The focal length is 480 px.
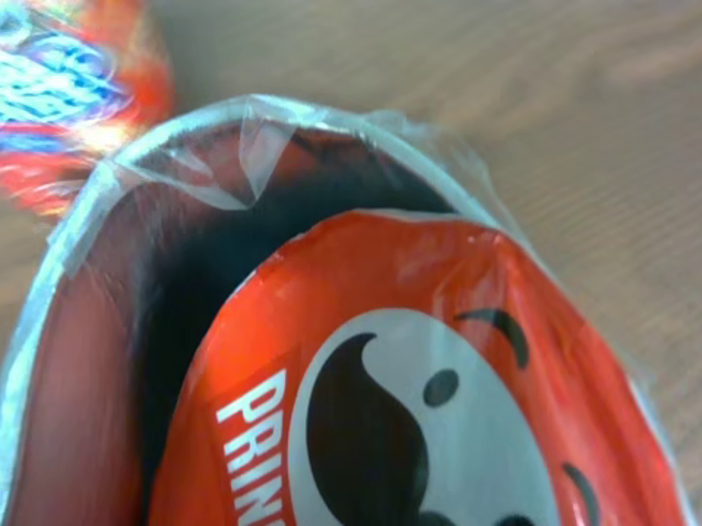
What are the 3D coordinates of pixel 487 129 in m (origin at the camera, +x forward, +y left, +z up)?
(0.222, -0.062, 0.061)

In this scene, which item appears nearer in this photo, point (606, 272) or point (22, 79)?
point (22, 79)

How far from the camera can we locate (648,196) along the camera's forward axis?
20.8 centimetres

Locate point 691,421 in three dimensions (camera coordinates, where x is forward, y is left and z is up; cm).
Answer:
(17.1, -11.5, -5.4)

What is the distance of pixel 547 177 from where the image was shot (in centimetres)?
21.1

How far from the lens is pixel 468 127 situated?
8.73 inches

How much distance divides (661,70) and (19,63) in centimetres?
26.9

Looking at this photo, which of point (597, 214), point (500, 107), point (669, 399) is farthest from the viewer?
point (500, 107)

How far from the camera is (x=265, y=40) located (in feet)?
0.799

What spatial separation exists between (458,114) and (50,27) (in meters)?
0.169

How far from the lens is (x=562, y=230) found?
0.658ft

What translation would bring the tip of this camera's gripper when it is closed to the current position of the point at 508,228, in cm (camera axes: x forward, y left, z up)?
(10.5, -7.3, 4.8)

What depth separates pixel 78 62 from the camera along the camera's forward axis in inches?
4.92

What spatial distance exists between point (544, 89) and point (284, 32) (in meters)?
0.133

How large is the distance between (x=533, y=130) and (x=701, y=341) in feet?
0.349

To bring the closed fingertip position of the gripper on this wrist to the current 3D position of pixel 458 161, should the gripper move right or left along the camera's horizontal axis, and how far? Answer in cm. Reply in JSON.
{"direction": "right", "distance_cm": 5.6}

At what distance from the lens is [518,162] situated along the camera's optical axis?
0.702ft

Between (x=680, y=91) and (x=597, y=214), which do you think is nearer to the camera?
(x=597, y=214)

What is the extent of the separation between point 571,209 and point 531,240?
0.023 meters

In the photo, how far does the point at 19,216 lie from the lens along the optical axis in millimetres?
197

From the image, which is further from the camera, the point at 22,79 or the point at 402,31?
the point at 402,31

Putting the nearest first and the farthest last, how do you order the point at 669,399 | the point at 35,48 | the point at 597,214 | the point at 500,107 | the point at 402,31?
the point at 35,48, the point at 669,399, the point at 597,214, the point at 500,107, the point at 402,31

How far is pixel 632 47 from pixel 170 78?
0.231 metres

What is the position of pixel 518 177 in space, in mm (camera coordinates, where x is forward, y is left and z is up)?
(211, -72, 37)

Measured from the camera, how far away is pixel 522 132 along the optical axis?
0.727 feet

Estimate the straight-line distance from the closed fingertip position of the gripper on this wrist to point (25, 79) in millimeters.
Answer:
124
